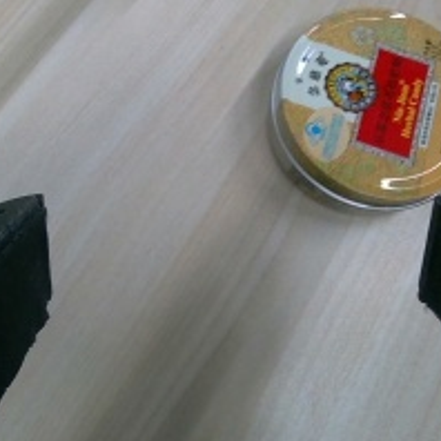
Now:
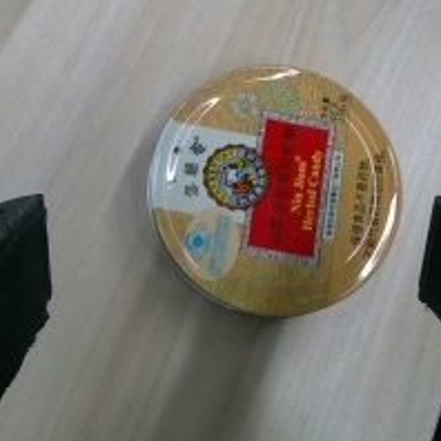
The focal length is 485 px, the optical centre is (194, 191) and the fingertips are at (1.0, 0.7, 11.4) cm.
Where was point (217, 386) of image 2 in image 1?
[304, 271]
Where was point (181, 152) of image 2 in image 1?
[308, 61]
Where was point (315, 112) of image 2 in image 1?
[418, 50]
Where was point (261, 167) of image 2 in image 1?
[371, 83]
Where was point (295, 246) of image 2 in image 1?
[394, 147]
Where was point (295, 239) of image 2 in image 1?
[394, 142]
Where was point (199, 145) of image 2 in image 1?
[323, 59]
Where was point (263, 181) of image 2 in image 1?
[373, 94]
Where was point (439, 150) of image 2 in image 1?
out of view
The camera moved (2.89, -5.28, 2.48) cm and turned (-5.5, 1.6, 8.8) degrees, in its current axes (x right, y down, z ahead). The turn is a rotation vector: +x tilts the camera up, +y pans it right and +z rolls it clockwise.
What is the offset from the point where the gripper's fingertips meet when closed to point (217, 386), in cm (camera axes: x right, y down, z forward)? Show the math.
Same point in image 1: (304, 271)
Lens distortion: small
With the camera's turn undone = (304, 271) rotated by (5.5, -1.6, -8.8) degrees = (296, 207)
Disparity in y = 207 - 386 = -179 px
Pixels from centre = 207 - 191 = 16 px
Depth = (focal length × move down - pixels from centre × move ahead) / disparity = (485 × (-5.28) - 16 × 2.48) / (-179) = (-2560.8 - 39.68) / (-179) = -2600.48 / (-179) = 14.5 cm
Right of the camera = (x - centre x) × depth / focal length = (217 - 194) × 14.5 / 485 = 0.7 cm
Down from the camera = (y - centre y) × depth / focal length = (386 - 191) × 14.5 / 485 = 5.8 cm
Offset = (right, down, depth) - fingertips = (0.7, 5.8, 14.5) - (1.0, 0.7, 11.4) = (-0.3, 5.1, 3.1) cm
Would closing now pinch that exact spot? no
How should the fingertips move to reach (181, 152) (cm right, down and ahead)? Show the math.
Same point in image 1: (308, 61)
Lens distortion: small
With the camera's turn undone = (308, 61) rotated by (5.5, -1.6, -8.8) degrees = (272, -5)
Disparity in y = -5 - 152 = -157 px
Pixels from centre = -5 - 191 = -196 px
Depth = (focal length × move down - pixels from centre × move ahead) / disparity = (485 × (-5.28) - (-196) × 2.48) / (-157) = (-2560.8 - (-486.08)) / (-157) = -2074.72 / (-157) = 13.2 cm
Right of the camera = (x - centre x) × depth / focal length = (181 - 194) × 13.2 / 485 = -0.4 cm
Down from the camera = (y - centre y) × depth / focal length = (152 - 191) × 13.2 / 485 = -1.1 cm
Offset = (right, down, depth) - fingertips = (-0.4, -1.1, 13.2) - (1.0, 0.7, 11.4) = (-1.4, -1.8, 1.8) cm
Would closing now pinch that exact spot? no
